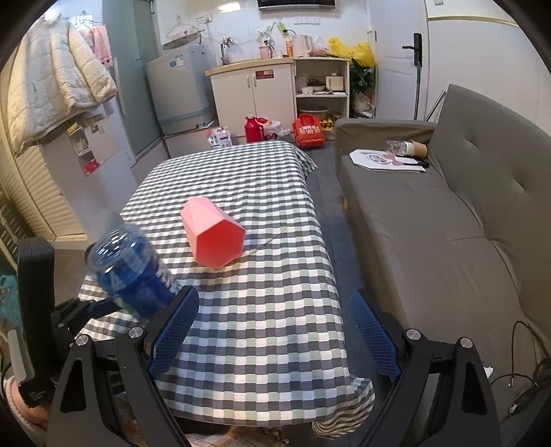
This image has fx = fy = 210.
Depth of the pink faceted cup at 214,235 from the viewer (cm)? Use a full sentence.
The estimated depth of the pink faceted cup at 214,235 from the camera is 22.9 cm.
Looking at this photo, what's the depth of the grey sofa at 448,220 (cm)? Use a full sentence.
The camera is separated from the grey sofa at 448,220 by 54.5 cm.
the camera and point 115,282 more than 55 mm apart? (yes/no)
yes
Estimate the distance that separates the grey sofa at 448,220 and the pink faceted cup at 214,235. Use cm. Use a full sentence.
The 3D distance between the grey sofa at 448,220 and the pink faceted cup at 214,235 comes to 72.6 cm.
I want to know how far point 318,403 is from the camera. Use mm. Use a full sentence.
The camera sees point 318,403 at a depth of 136 mm.
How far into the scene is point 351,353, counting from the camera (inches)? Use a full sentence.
Point 351,353 appears at a camera distance of 23.1 in.
